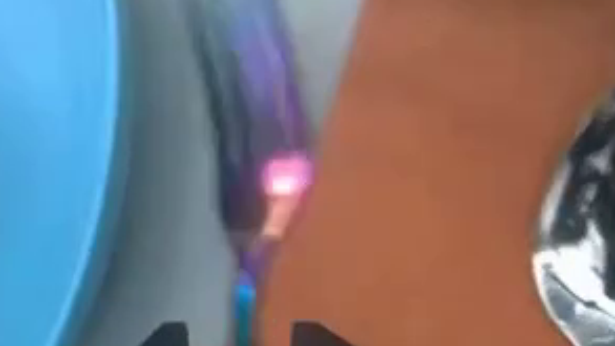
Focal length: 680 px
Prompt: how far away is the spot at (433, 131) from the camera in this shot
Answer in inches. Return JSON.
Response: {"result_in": 5.8}

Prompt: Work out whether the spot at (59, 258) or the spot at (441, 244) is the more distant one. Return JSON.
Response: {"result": "spot at (59, 258)"}

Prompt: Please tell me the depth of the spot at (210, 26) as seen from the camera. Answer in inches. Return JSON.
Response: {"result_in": 7.3}

